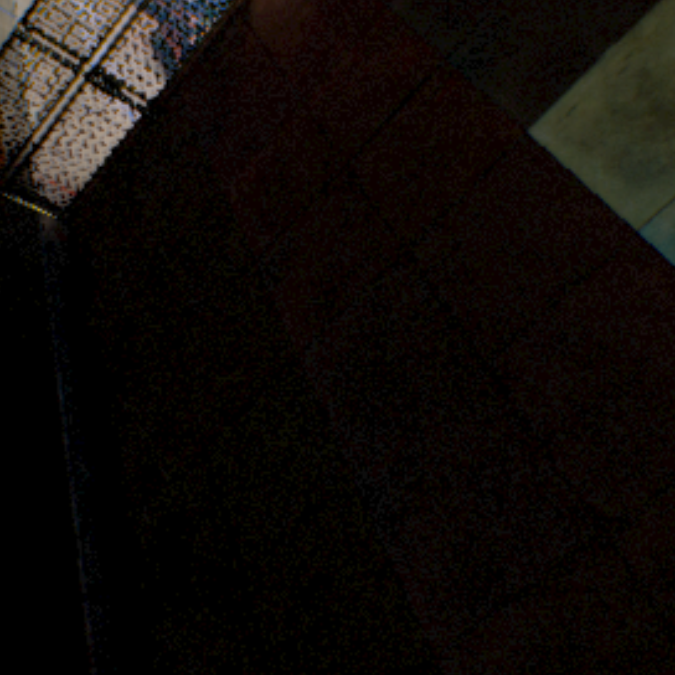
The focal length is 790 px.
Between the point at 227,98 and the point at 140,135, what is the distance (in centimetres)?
219

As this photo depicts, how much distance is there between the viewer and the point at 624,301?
605 cm

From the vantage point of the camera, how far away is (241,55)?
428 inches

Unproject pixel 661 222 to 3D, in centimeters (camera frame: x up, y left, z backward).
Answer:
(88, -226, -605)

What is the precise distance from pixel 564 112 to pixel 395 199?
1.75 metres

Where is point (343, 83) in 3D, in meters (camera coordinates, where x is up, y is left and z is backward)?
(3.01, -0.05, -9.06)

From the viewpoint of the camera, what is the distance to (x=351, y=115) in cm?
878

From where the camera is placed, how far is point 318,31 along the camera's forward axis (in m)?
9.77

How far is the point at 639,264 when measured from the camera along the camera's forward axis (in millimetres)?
6060

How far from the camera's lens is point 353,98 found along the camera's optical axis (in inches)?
348

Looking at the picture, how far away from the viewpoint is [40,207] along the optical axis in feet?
41.1

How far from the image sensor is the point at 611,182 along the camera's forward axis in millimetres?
6402

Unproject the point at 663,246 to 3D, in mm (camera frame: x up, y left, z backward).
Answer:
(696, -2245, -5983)

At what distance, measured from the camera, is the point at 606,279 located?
618 centimetres

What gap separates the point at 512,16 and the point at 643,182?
2463 millimetres
